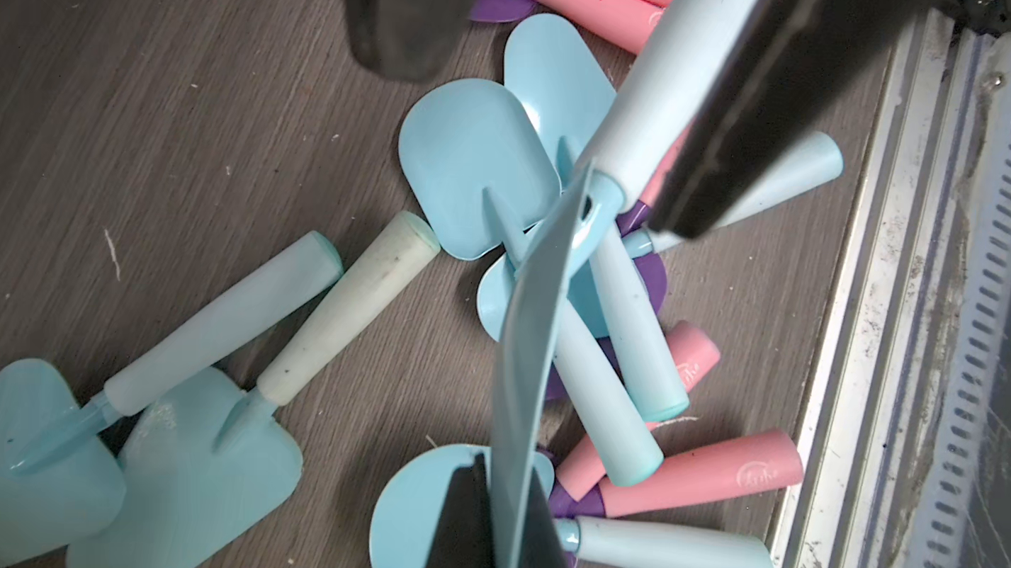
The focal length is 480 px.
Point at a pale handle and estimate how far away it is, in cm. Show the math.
Pixel: (403, 250)
Endpoints: (261, 394), (427, 224)
Span in the image = sqrt((427 - 261)^2 + (394 - 224)^2) = 238 px
Actual span ≈ 10.3 cm
Distance = focal length * actual span / span in the image = 480 * 10.3 / 238 = 20.8 cm
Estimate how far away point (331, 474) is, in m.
0.229
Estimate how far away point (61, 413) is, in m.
0.189
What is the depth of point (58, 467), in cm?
18.5
